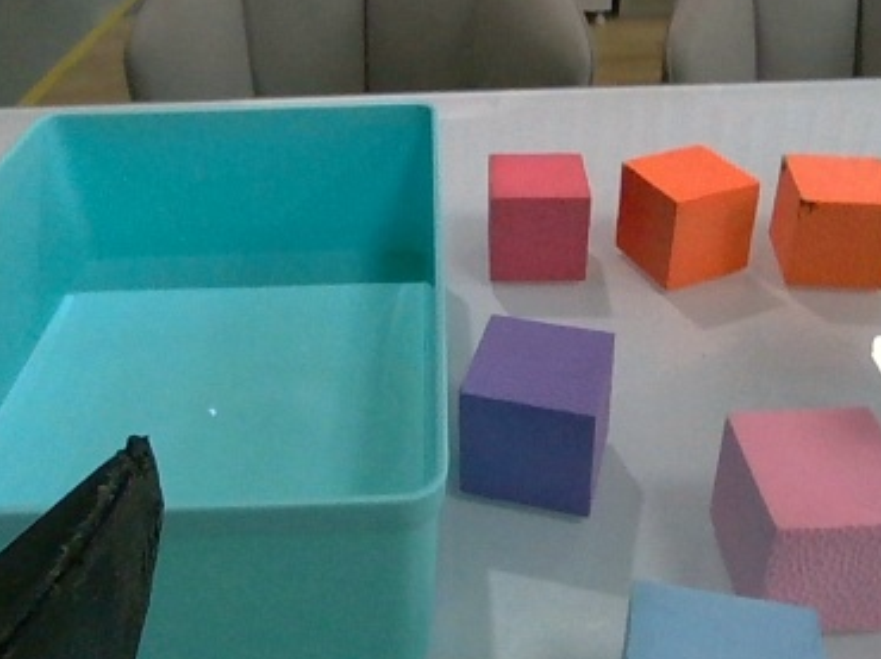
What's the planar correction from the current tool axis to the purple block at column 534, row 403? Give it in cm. 3.2 cm to the right, then 18.6 cm down.
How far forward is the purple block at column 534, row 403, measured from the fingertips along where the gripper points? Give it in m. Approximately 0.226 m.
